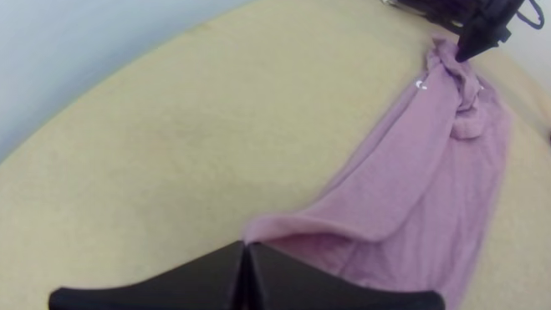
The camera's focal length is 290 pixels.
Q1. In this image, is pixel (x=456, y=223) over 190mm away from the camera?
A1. yes

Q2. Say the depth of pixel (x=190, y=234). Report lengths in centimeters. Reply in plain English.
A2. The depth of pixel (x=190, y=234) is 24.4cm.

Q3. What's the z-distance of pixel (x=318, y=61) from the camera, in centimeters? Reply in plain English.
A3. Pixel (x=318, y=61) sits 39.9cm from the camera.

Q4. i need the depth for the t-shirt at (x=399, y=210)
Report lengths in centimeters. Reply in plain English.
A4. In this image, the depth of the t-shirt at (x=399, y=210) is roughly 26.9cm.

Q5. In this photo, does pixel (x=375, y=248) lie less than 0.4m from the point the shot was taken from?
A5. yes

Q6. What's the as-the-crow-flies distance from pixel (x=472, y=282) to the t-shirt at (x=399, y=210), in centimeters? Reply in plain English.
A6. The direct distance between pixel (x=472, y=282) and the t-shirt at (x=399, y=210) works out to 12.5cm.

